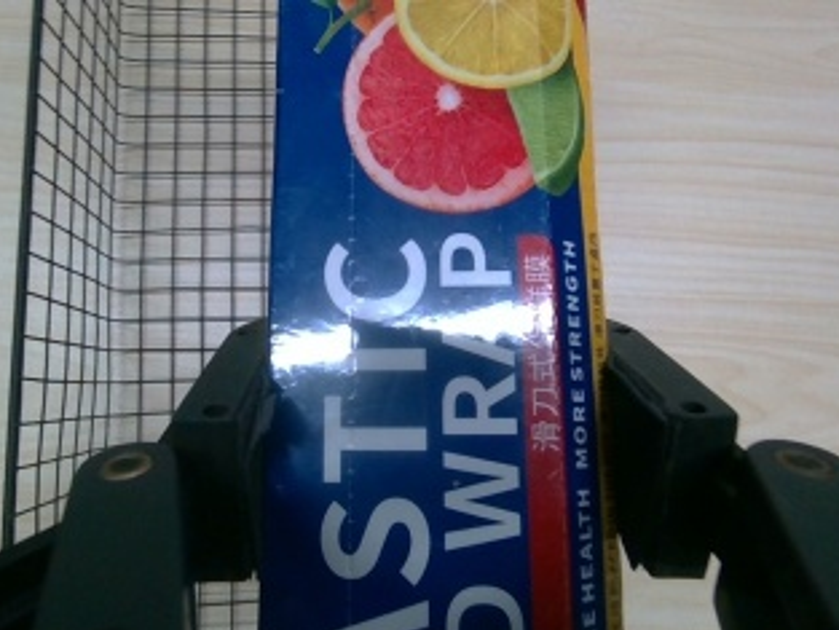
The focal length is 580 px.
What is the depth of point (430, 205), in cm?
8.7
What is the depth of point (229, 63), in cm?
26.4
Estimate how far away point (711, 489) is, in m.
0.072
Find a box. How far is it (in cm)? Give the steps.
Pixel: (438, 532)
Edge pixels: (272, 321), (601, 321)
Apparent size = 601 - 272 = 329 px
True size: about 4.8 cm
Depth = focal length * true size / apparent size = 580 * 4.8 / 329 = 8.5 cm
